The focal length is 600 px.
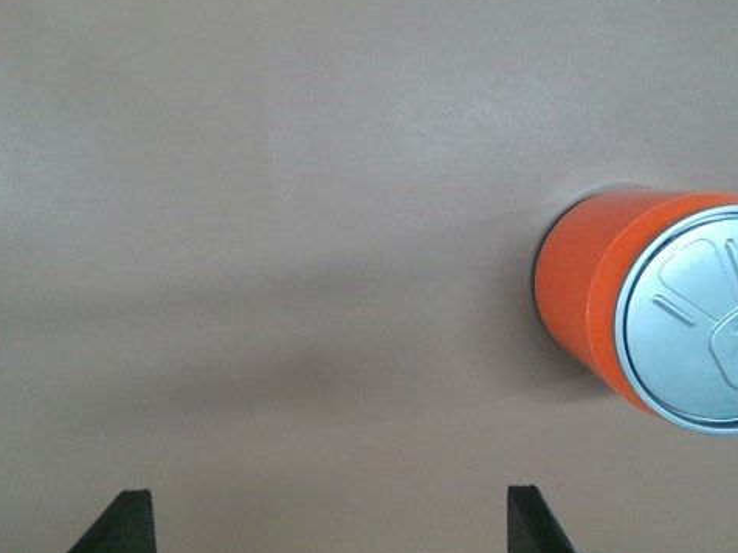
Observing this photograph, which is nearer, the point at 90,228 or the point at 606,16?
the point at 606,16

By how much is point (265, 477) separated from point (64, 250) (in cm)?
32.7

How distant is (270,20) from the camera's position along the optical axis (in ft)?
1.923

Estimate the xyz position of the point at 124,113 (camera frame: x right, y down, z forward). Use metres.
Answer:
(-0.247, -0.165, 0.605)

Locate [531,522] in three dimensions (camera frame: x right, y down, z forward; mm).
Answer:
(35, 53, 128)

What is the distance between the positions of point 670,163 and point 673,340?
0.805 feet

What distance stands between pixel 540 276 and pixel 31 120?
537mm

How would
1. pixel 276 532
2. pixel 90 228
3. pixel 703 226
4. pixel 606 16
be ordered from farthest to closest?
1. pixel 276 532
2. pixel 90 228
3. pixel 606 16
4. pixel 703 226

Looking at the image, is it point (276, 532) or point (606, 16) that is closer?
point (606, 16)

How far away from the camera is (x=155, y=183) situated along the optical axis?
24.23 inches

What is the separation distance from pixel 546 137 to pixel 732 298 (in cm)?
24.7

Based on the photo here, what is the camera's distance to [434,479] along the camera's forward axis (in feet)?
2.156

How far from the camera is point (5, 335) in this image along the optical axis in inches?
25.48

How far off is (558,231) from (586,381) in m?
0.173

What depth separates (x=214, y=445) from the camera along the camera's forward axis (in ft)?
2.165

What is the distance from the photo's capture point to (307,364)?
2.103 ft

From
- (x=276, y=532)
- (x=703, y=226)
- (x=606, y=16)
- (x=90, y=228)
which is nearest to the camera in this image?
(x=703, y=226)

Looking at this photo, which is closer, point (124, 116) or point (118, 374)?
point (124, 116)

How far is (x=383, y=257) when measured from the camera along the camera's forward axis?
2.033ft

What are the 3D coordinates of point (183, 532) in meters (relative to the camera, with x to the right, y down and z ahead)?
(-0.211, 0.291, 0.678)

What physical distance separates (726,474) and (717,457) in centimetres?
2.3

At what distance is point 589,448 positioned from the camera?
0.645 meters

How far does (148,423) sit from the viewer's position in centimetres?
65.8
